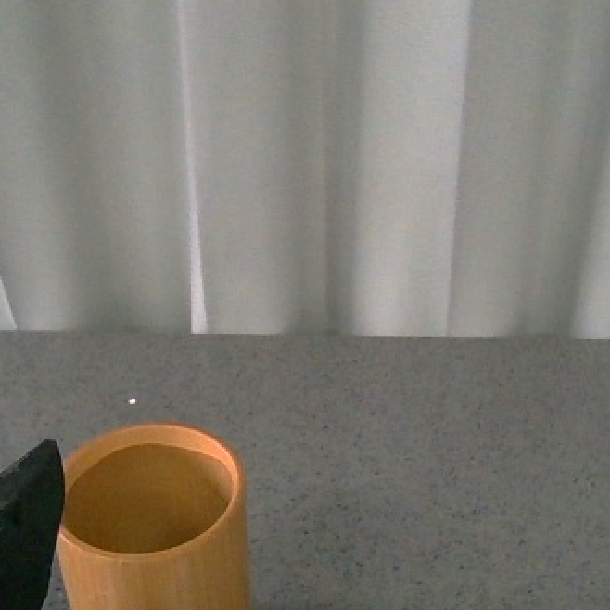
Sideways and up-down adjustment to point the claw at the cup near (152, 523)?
left: 7.6 cm / down: 20.5 cm
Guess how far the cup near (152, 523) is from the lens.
35.8 cm
